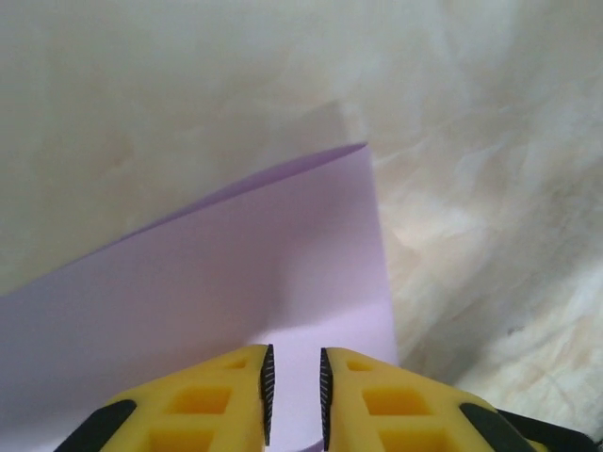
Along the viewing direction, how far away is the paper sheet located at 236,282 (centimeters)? Approx. 9.2 centimetres
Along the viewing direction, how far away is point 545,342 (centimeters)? Approx. 20.7 centimetres
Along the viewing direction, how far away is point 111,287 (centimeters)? Approx. 7.7 centimetres
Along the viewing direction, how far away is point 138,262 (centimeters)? Approx. 7.8 centimetres
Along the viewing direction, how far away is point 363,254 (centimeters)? Approx. 11.0 centimetres
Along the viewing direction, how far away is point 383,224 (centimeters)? Approx. 11.0 centimetres
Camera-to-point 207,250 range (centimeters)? Approx. 8.5 centimetres
